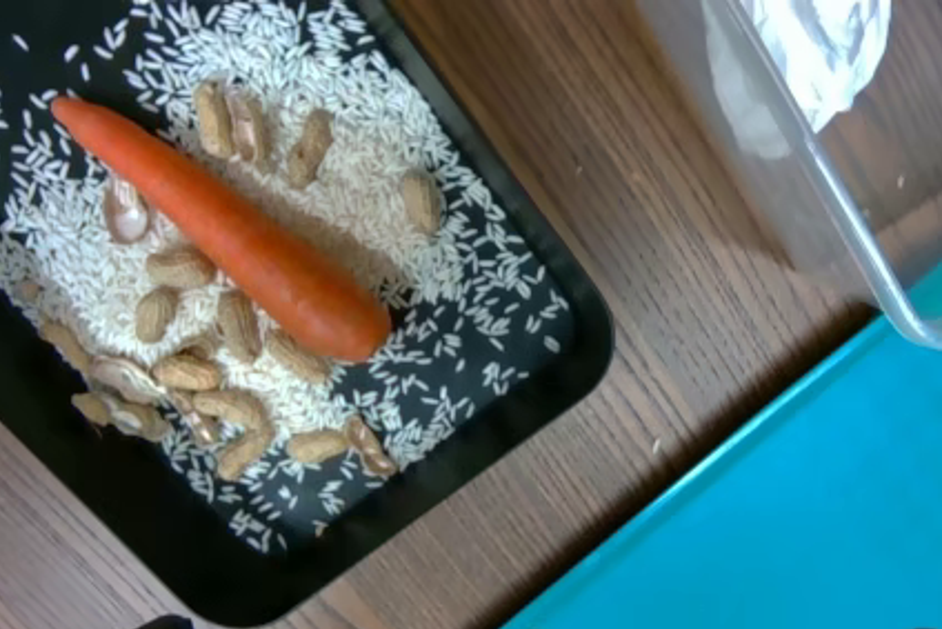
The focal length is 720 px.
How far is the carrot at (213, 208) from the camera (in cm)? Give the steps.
Actual size ~ 12.3 cm
Endpoints: (102, 107), (372, 352)
Size in the image = sqrt((372 - 102)**2 + (352 - 107)**2) = 365 px
Depth = focal length * actual size / size in the image = 720 * 12.3 / 365 = 24.3 cm
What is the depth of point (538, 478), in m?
0.300
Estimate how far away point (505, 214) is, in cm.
26.9
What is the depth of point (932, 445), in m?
0.303
